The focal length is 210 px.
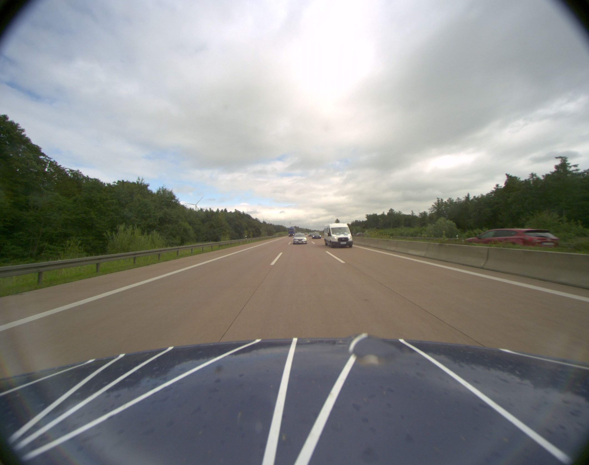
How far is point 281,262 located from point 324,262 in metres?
2.39

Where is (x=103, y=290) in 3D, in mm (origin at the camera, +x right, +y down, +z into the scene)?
(-6151, 1782, 6627)

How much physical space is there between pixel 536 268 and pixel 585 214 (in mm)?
98694

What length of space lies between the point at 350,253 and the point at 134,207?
40.6 meters

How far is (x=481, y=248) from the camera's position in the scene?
8600 millimetres

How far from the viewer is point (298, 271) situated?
872cm

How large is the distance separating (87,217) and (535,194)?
127 metres

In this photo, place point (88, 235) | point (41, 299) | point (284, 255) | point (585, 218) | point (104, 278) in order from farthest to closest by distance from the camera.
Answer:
point (585, 218)
point (88, 235)
point (284, 255)
point (104, 278)
point (41, 299)

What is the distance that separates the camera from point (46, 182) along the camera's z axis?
4260 centimetres

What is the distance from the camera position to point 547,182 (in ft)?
235

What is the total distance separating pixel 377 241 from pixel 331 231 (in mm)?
7150

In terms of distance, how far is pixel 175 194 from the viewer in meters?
49.4

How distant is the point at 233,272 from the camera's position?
894 centimetres

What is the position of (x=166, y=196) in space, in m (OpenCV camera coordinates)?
(-28.62, -8.39, 45.99)

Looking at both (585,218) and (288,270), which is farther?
(585,218)

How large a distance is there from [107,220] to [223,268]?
37405 mm

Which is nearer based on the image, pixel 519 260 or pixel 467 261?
pixel 519 260

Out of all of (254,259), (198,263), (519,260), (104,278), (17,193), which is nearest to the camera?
(519,260)

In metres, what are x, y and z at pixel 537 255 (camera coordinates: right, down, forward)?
(7.09, 0.62, 6.07)

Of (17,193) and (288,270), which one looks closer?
(288,270)

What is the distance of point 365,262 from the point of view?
1066 centimetres

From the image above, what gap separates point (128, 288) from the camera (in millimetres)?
6819

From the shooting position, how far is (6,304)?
5.51 meters
